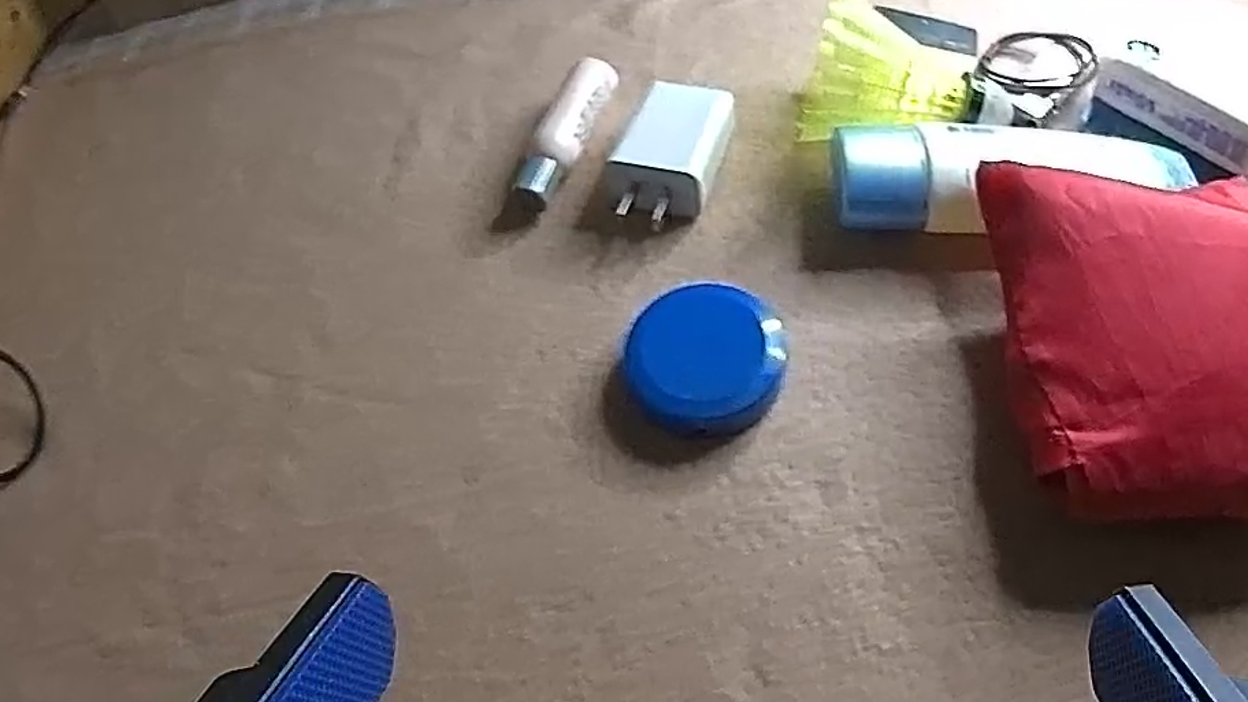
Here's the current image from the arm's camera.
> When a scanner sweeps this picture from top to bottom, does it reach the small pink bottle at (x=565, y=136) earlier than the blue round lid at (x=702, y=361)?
Yes
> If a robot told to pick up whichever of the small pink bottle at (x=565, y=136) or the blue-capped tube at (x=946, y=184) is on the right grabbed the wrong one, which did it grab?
The small pink bottle
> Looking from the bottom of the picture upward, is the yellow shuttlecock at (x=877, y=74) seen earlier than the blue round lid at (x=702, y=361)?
No
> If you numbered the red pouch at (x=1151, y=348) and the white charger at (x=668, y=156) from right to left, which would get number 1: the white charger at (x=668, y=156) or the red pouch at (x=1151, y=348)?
The red pouch
